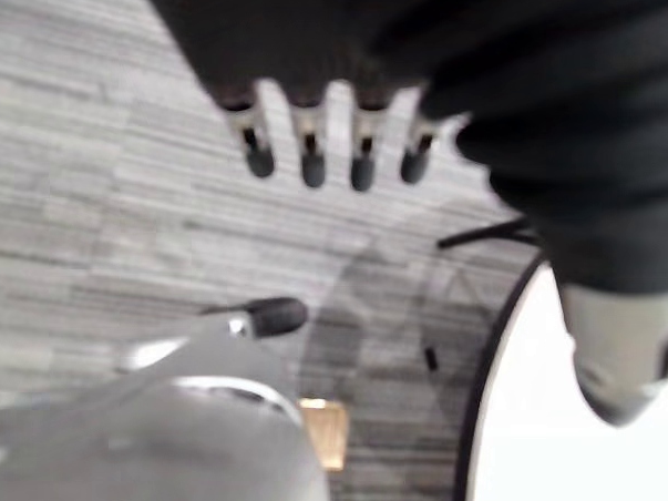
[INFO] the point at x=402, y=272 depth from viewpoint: 611 mm
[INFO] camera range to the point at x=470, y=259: 644 mm
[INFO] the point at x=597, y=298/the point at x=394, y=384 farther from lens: the point at x=394, y=384
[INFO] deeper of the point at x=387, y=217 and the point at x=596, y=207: the point at x=387, y=217
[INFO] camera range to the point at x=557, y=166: 77 mm
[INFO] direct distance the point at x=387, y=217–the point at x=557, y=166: 547 mm
